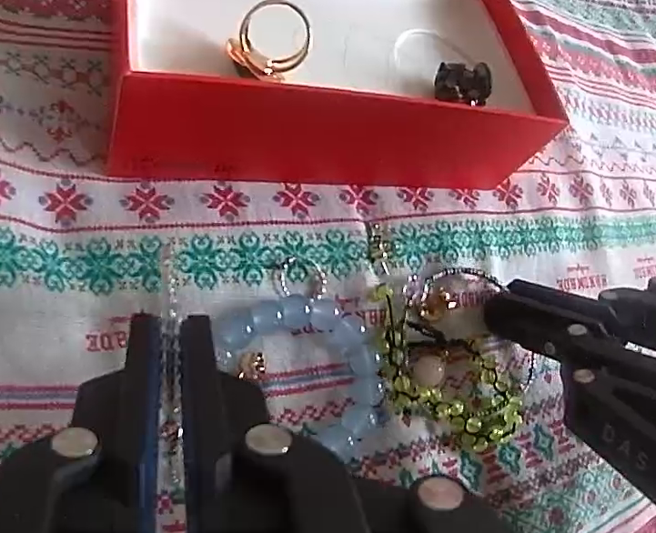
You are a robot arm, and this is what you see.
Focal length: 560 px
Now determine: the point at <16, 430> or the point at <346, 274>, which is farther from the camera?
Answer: point at <346, 274>
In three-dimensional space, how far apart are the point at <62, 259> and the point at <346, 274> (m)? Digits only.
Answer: 0.102
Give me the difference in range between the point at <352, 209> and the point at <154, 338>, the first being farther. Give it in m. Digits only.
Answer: 0.113
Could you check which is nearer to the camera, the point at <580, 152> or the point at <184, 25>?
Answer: point at <184, 25>
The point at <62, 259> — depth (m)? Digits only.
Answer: 0.165
